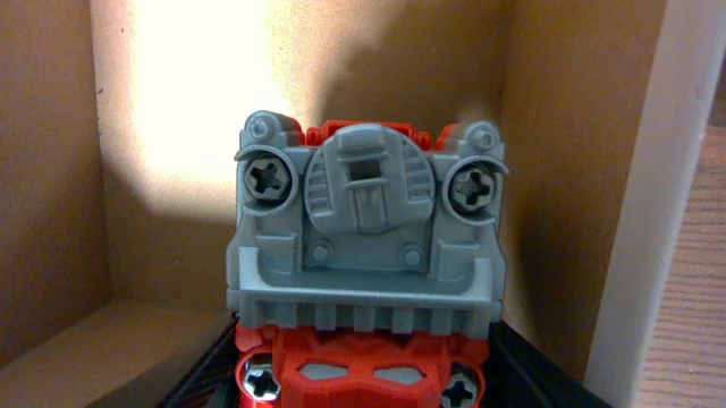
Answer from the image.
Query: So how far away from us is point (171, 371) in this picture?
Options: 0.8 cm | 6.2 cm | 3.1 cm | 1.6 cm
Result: 6.2 cm
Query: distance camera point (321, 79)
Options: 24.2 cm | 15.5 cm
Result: 15.5 cm
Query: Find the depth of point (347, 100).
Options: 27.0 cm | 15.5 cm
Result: 15.5 cm
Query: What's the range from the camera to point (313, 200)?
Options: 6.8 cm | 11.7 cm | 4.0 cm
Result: 6.8 cm
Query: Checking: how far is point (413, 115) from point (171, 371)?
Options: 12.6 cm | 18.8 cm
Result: 12.6 cm
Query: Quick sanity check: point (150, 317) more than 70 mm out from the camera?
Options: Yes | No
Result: Yes
